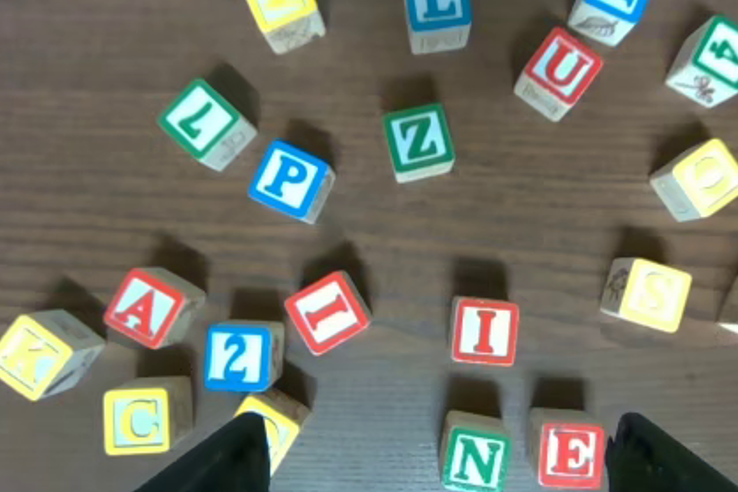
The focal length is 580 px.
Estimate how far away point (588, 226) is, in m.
0.309
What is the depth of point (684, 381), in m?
0.308
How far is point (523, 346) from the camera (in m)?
0.305
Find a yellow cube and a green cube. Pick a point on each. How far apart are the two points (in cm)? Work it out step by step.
Yellow cube: pixel (648, 286), depth ≈ 28.0 cm
Green cube: pixel (417, 131), depth ≈ 27.7 cm
Difference in the image plane ≈ 13.5 cm
Depth difference = 28.0 - 27.7 = 0.3 cm
Total distance = √(difference in the image plane² + depth difference²) = √(13.5² + 0.3²) = 13.5 cm
